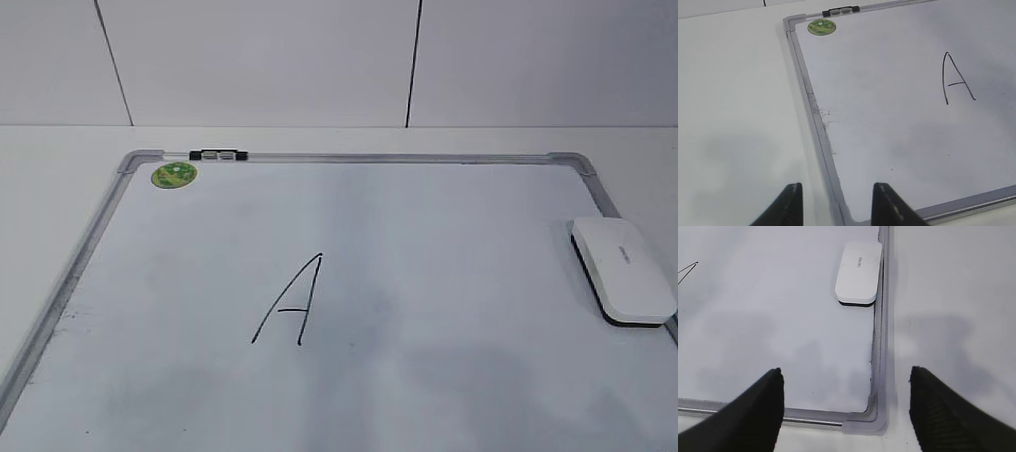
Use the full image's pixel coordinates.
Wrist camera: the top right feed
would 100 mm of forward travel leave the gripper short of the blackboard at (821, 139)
yes
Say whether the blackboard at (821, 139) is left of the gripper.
yes
